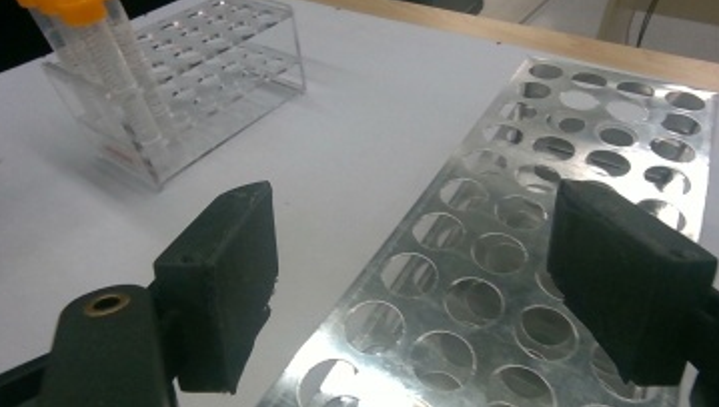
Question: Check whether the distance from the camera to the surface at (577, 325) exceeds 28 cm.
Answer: no

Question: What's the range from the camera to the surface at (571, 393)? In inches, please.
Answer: Depth: 4.6 in.

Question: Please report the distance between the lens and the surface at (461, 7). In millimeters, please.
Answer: It's about 1875 mm away.

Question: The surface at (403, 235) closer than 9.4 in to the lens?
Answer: yes

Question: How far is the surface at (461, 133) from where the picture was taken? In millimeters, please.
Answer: 329 mm or so.

